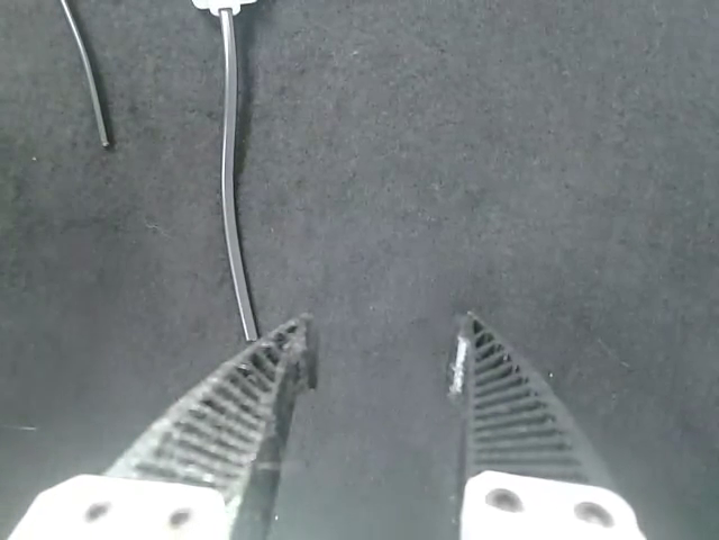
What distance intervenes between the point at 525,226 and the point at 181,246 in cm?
13.7

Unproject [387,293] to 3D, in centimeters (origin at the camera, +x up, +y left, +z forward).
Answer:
(-1.2, -1.3, 20.1)

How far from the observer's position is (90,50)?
20.5cm

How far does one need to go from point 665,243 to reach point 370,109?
13.1cm

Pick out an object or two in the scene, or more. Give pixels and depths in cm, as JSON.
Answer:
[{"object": "thin black lead", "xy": [230, 169], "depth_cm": 20.2}]

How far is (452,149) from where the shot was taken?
0.679 ft

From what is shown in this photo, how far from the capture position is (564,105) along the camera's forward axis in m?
0.21

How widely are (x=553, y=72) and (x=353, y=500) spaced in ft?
0.62

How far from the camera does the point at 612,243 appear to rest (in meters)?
0.21

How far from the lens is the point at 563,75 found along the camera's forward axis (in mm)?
211

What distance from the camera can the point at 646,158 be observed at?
210mm

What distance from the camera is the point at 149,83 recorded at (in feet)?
0.67

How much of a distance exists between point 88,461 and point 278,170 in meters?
0.13

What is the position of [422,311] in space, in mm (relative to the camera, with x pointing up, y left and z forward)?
(-19, -28, 201)

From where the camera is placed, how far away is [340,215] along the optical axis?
203mm
